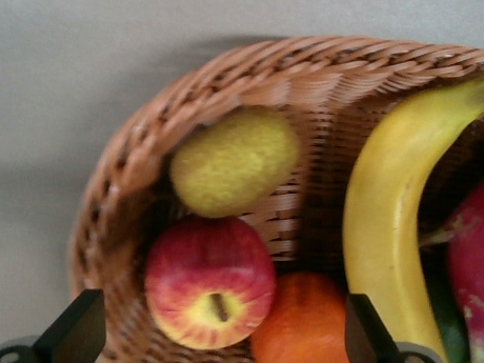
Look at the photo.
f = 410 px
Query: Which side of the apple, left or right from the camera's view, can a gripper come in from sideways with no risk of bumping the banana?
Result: left
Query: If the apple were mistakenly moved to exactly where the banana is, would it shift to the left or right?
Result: right
